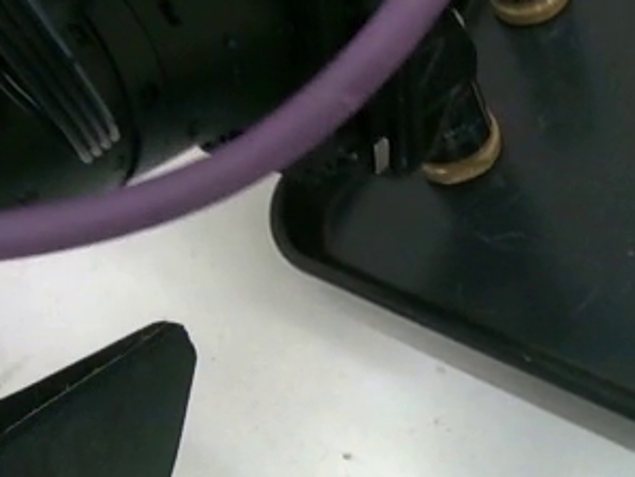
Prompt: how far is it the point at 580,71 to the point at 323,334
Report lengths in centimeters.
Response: roughly 16.6 cm

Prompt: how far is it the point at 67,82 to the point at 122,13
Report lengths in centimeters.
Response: roughly 3.0 cm

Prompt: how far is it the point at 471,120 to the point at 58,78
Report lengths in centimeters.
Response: roughly 21.5 cm

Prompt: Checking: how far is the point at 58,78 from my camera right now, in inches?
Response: roughly 6.3 in

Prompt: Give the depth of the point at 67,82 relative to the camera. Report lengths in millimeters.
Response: roughly 162 mm

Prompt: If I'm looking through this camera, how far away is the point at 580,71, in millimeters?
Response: roughly 373 mm

